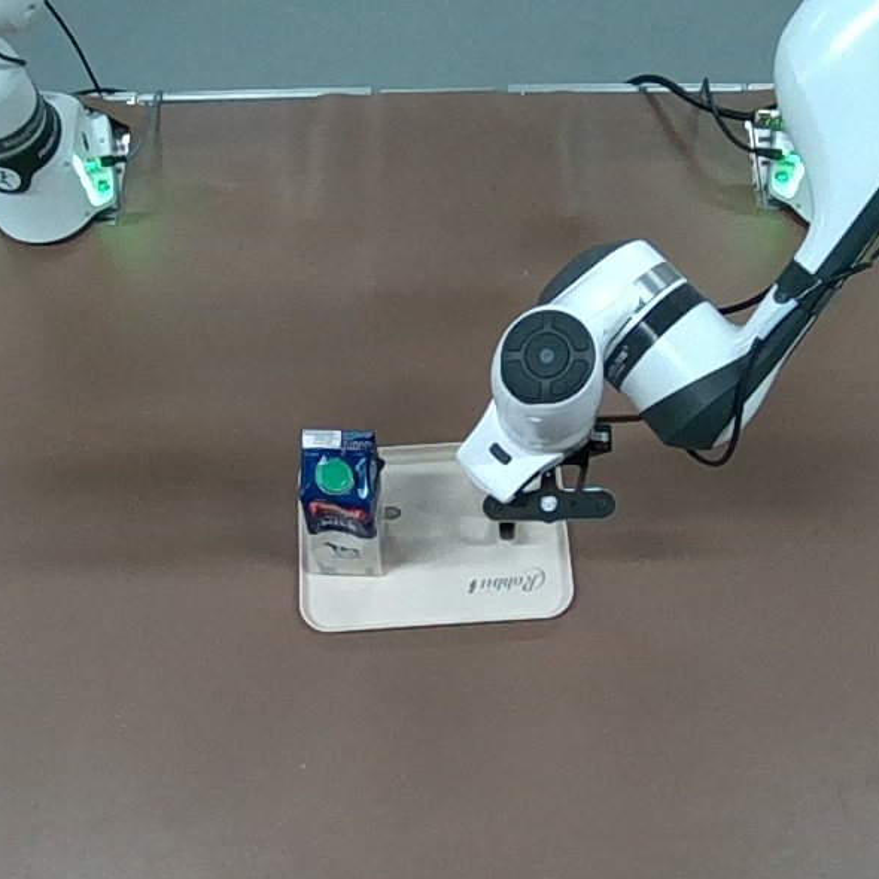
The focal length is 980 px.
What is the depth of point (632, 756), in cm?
103.7
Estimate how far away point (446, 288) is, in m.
1.236
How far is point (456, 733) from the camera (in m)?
1.050
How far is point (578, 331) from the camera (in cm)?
69.4
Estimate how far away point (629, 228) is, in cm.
127.7
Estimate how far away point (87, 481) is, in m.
1.165
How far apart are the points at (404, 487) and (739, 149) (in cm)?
66.1
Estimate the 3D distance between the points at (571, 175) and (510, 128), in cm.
10.7
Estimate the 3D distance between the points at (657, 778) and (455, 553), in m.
0.330
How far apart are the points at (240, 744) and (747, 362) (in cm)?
65.6
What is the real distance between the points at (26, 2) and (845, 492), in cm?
101.3
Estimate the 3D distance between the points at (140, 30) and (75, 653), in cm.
195.6
